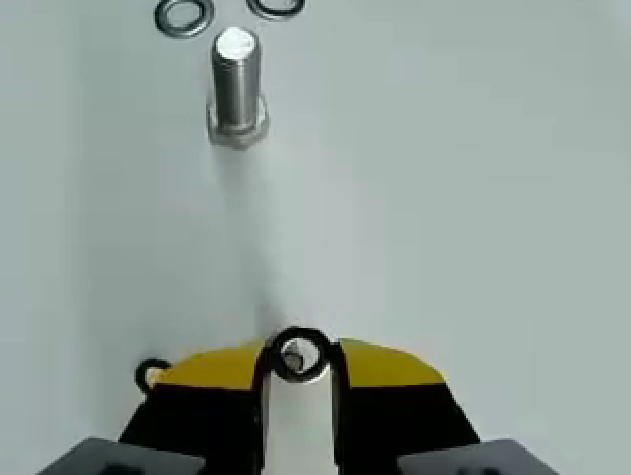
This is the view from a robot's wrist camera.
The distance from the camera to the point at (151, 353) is 18 cm.
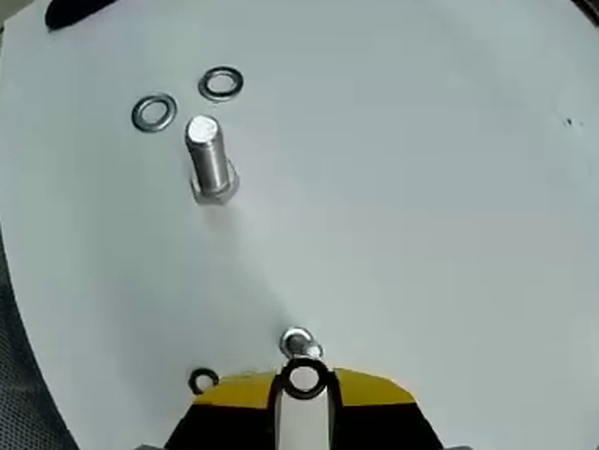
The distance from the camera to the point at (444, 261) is 22 cm.
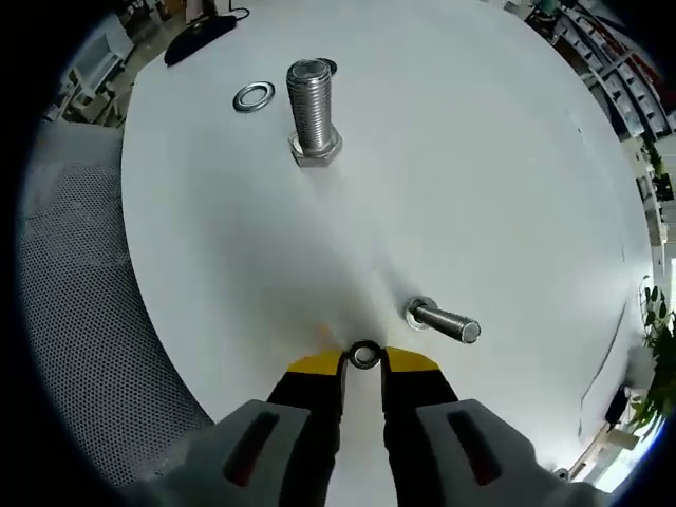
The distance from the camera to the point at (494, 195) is 14 cm.
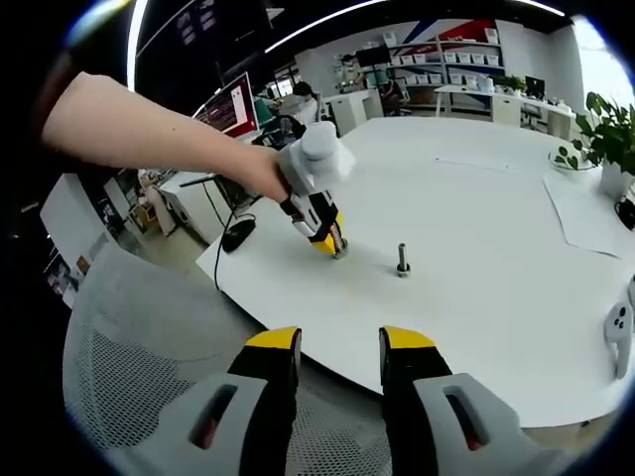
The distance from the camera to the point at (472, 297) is 23 cm.
